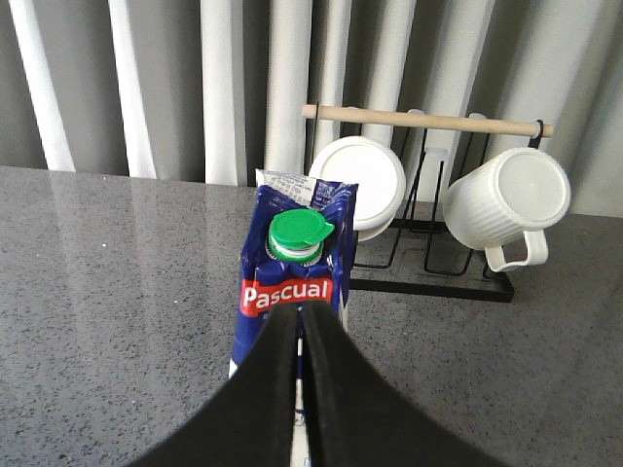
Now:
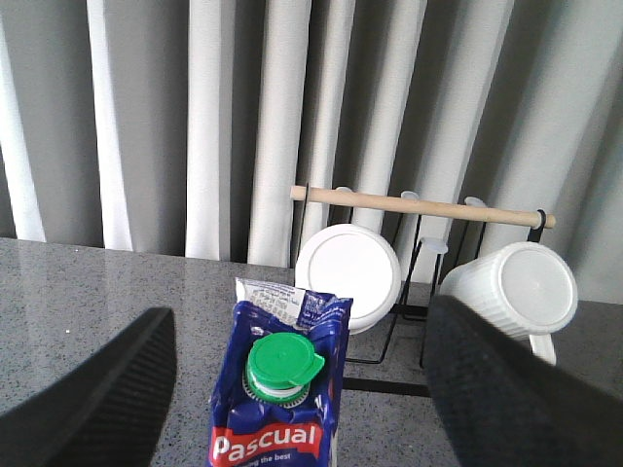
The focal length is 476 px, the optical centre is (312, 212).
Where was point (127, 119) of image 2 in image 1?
[143, 48]
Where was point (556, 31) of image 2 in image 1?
out of view
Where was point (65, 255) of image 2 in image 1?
[95, 182]
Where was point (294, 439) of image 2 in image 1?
[310, 293]
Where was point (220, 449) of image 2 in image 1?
[249, 298]
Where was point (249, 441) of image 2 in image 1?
[273, 291]
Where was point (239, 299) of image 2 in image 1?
[260, 184]
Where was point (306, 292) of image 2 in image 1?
[317, 180]
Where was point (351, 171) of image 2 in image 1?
[361, 98]
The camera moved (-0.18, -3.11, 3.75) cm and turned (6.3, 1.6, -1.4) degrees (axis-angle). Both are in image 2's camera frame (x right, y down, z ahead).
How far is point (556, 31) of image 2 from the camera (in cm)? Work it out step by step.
In image 1: out of view, so can't triangulate
Depth by eye ≈ 50.9 cm
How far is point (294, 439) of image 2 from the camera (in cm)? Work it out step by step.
In image 1: (310, 293)
Lens distortion: small
Without the rotation = (310, 293) rotated by (-6.3, -1.6, 1.4) degrees = (294, 348)
Disparity in y = 348 - 439 = -91 px
Pixels from centre = 348 - 212 = 136 px
Depth = (focal length × move down - pixels from centre × move ahead) / disparity = (476 × (-3.11) - 136 × 3.75) / (-91) = (-1480.36 - 510) / (-91) = -1990.36 / (-91) = 21.9 cm
